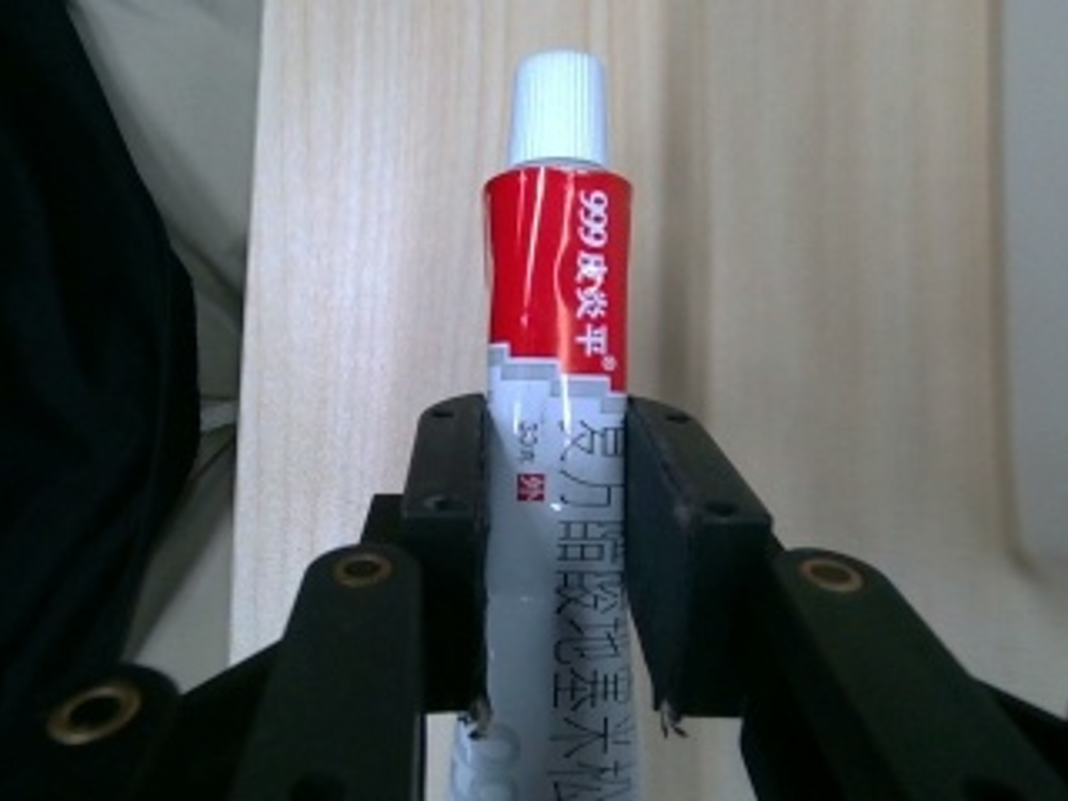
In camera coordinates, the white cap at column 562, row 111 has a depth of 10.9 centimeters.
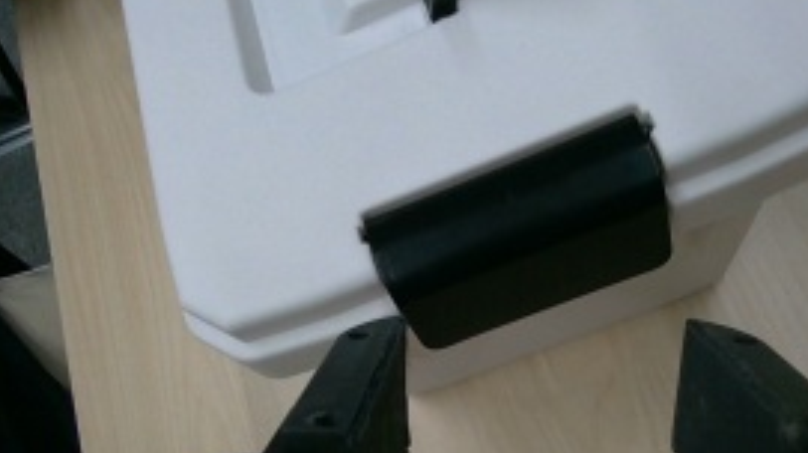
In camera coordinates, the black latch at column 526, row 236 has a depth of 14.7 centimeters.
